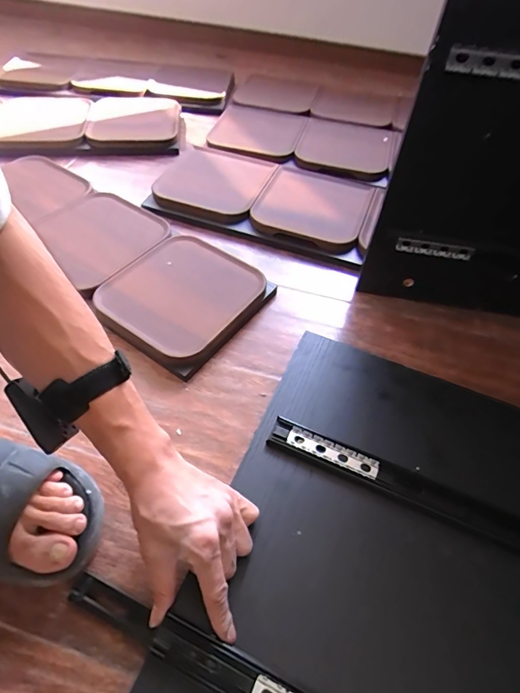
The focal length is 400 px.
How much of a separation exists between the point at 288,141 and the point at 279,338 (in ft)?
1.653

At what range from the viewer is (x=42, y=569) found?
1.191 ft

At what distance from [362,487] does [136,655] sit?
25.7cm

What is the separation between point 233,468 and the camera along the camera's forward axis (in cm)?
45.7

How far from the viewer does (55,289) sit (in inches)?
12.59

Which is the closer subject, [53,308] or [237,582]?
[53,308]

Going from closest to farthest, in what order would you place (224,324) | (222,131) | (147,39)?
(224,324), (222,131), (147,39)

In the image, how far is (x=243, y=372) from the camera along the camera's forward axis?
0.536 metres

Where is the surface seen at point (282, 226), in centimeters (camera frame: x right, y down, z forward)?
(3.9, -20.1, 67.4)

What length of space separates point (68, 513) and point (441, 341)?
0.519m

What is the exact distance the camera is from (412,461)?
434mm

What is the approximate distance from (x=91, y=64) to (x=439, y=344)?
1.051 metres

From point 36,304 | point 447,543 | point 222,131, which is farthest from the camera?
point 222,131

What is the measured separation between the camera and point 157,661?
0.325 metres

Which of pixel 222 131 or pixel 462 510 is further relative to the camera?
pixel 222 131

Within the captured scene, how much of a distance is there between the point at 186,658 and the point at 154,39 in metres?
1.476

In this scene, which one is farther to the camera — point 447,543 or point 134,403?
point 447,543

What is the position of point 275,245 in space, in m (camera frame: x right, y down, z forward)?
(0.026, -0.172, 0.685)

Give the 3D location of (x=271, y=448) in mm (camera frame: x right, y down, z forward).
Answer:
(13, 113, 443)

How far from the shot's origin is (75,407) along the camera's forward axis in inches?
13.03

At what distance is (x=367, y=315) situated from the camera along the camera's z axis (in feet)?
1.984

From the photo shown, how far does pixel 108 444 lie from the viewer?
1.116ft
